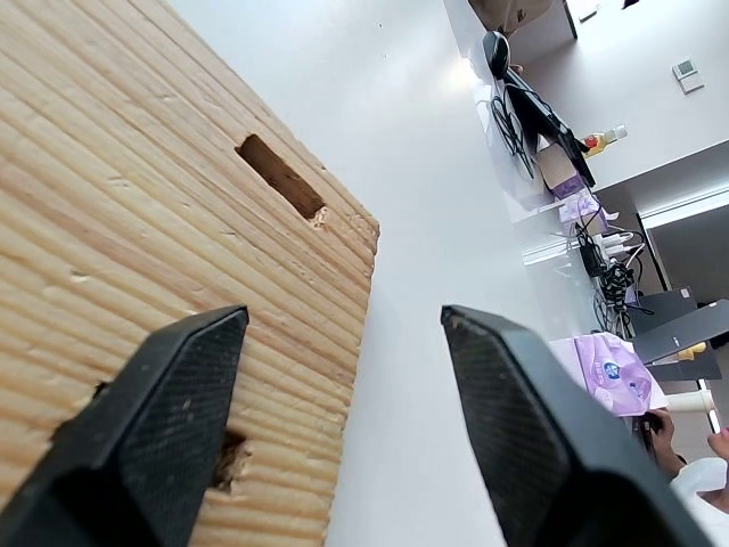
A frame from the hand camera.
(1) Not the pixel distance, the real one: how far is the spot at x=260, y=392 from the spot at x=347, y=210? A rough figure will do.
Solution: It's about 3 inches.
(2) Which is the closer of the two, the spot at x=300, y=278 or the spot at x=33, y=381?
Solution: Pretty sure it's the spot at x=33, y=381.
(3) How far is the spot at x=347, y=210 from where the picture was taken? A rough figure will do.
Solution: It's 6 inches away.
